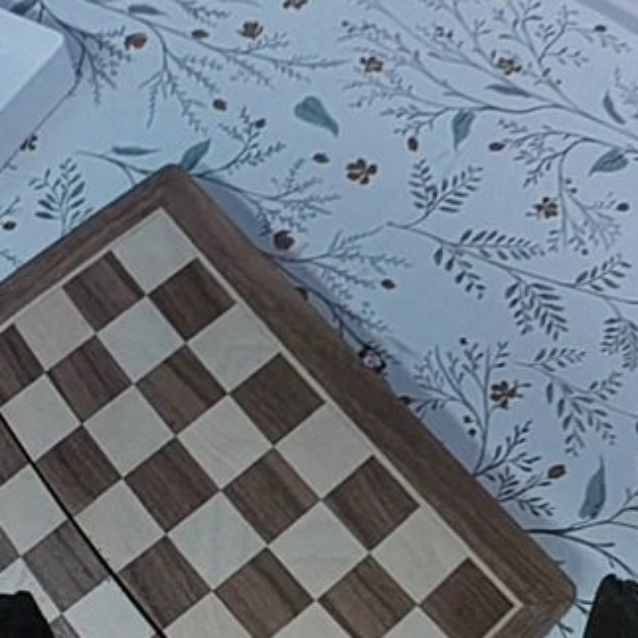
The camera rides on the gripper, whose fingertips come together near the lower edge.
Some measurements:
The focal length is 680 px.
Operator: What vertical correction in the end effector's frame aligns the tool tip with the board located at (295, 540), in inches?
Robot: 4.7 in down
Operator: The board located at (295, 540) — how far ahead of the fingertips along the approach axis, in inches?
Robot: 5.3 in
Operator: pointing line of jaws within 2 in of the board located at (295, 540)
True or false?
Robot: false
